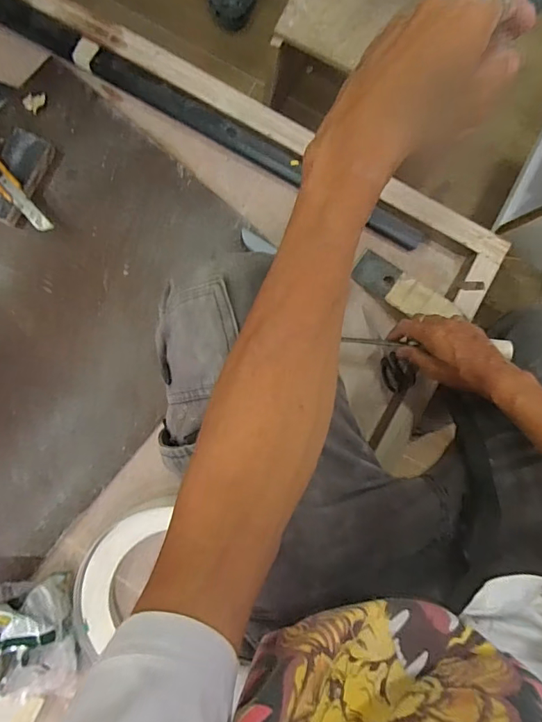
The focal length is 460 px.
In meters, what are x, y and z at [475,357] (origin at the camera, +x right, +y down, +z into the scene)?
(0.227, -0.006, 0.513)

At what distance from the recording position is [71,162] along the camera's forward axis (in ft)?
2.13

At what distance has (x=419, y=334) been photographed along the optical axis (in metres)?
0.54

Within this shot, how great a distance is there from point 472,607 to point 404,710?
0.462ft

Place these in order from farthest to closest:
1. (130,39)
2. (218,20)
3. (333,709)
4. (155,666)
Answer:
(218,20)
(130,39)
(333,709)
(155,666)

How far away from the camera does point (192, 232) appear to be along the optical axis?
0.66 metres

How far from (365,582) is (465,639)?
82 mm

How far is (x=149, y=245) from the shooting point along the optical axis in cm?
65.4

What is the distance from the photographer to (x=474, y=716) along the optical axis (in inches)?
10.73

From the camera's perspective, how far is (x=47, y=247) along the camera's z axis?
64.1 centimetres

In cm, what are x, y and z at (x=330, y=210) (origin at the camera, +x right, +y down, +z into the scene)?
(3.1, -8.0, 23.7)

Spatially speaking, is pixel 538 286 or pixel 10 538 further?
pixel 538 286

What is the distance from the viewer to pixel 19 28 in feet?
2.11

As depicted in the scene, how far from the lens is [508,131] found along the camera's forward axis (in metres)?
1.05

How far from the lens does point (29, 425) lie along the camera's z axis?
64.4 cm

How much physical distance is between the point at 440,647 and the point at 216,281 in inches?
12.43

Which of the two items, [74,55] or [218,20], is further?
[218,20]

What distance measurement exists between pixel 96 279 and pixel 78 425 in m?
0.21

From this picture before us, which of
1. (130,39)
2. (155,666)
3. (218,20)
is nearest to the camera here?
(155,666)

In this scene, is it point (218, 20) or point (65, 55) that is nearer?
point (65, 55)

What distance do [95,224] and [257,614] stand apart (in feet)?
1.77

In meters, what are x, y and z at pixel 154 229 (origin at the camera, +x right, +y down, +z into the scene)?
(-0.170, -0.194, 0.657)

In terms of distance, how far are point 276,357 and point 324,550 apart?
7.88 inches
